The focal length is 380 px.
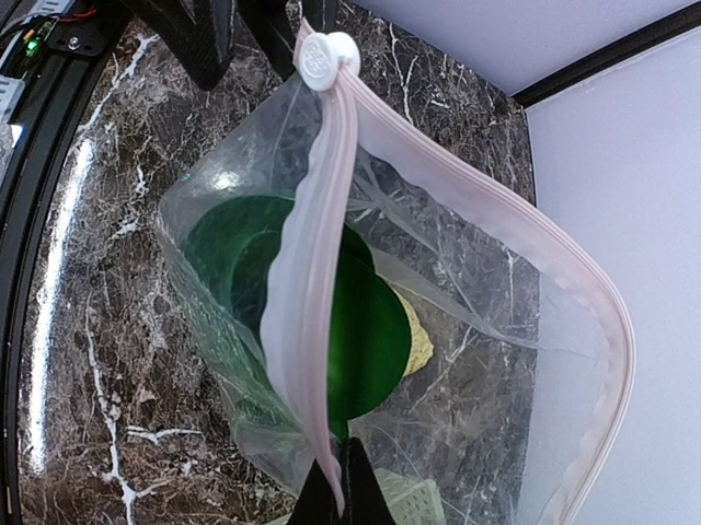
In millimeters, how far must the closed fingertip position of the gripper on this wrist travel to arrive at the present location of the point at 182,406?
273

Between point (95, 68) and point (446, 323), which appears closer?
point (95, 68)

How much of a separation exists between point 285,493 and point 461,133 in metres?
0.558

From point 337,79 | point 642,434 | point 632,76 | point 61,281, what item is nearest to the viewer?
point 337,79

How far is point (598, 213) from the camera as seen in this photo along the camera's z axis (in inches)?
21.30

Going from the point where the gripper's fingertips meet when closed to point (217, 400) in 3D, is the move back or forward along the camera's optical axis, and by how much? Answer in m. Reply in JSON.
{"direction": "forward", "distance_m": 0.233}

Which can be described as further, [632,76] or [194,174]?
[632,76]

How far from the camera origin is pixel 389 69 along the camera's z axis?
0.502 meters

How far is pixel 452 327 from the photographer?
0.483m

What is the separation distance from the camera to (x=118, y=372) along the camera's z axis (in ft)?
0.940

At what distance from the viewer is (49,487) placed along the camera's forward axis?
23.0 centimetres

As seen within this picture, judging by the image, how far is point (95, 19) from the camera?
295mm

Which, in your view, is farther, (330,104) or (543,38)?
(543,38)

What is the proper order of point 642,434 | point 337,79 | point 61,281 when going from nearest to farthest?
point 337,79 → point 61,281 → point 642,434

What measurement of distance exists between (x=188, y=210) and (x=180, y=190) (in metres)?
0.021

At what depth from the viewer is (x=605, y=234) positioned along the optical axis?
0.525m

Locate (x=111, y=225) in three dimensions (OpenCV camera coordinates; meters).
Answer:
(-0.212, -0.035, 0.301)

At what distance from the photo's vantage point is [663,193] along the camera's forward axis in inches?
17.11

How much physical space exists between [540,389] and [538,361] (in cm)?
5.2

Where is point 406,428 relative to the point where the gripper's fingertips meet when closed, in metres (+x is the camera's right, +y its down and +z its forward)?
(0.081, 0.150, 0.330)

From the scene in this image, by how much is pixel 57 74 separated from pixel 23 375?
0.985ft

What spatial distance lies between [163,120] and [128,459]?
333 millimetres

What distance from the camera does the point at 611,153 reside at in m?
0.526

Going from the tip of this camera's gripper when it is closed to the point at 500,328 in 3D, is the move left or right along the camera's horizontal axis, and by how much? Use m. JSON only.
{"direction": "right", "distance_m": 0.242}

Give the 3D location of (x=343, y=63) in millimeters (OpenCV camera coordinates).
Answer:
(1, -49, 84)

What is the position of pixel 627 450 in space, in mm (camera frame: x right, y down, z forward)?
(436, 284, 405)

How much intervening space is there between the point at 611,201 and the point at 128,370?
0.722 metres
